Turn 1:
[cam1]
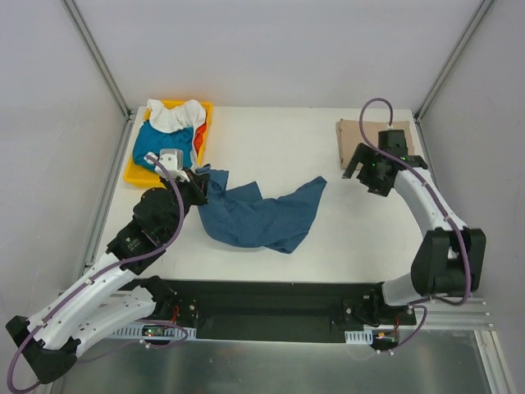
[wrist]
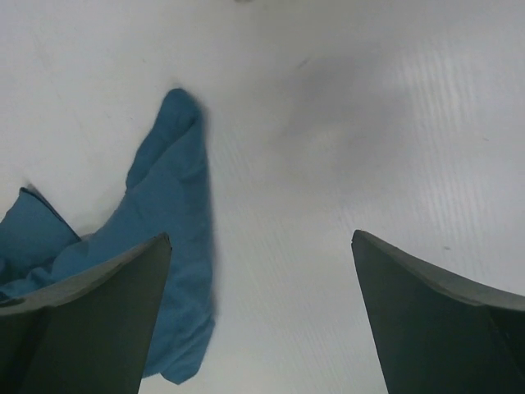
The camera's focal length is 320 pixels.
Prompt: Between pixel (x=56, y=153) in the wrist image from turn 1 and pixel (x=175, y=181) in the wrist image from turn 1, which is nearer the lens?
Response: pixel (x=175, y=181) in the wrist image from turn 1

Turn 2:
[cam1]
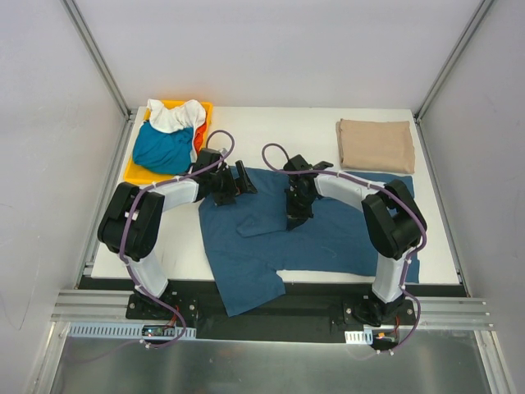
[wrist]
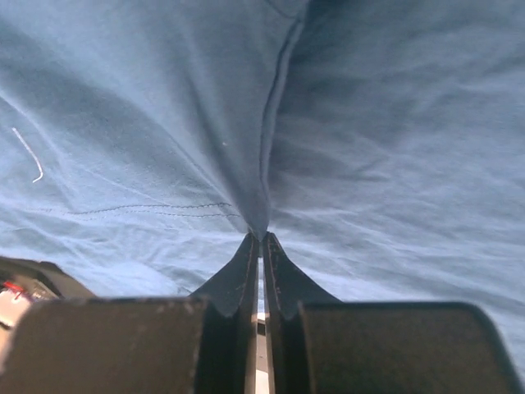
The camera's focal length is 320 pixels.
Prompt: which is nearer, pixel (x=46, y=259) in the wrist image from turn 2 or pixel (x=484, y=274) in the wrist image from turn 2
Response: pixel (x=484, y=274) in the wrist image from turn 2

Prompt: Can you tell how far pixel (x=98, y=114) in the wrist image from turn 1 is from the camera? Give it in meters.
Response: 0.303m

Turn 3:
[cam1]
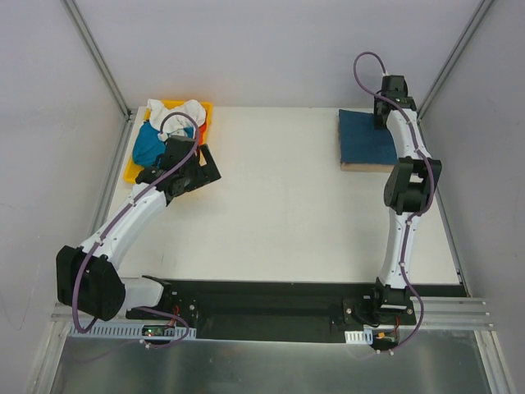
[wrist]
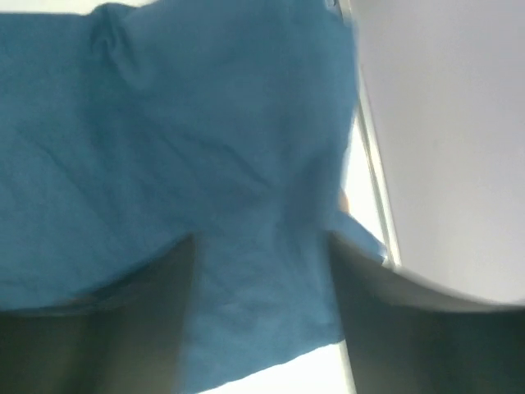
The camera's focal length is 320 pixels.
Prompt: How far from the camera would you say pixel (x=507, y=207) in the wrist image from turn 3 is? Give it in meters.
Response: 0.244m

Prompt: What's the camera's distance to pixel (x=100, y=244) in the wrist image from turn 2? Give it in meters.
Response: 0.232m

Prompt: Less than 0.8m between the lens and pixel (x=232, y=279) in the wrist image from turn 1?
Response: yes

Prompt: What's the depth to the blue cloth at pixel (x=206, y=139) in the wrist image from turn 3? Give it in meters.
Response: 0.153m

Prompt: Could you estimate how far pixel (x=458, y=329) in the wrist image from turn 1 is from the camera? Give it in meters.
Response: 0.068m

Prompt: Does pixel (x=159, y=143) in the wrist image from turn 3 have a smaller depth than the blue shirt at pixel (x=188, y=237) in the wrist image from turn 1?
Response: yes

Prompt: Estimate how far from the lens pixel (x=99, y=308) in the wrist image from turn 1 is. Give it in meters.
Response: 0.084m

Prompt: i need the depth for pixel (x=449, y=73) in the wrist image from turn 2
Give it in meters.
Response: 0.089m

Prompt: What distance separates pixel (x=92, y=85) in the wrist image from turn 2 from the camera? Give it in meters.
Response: 0.125m

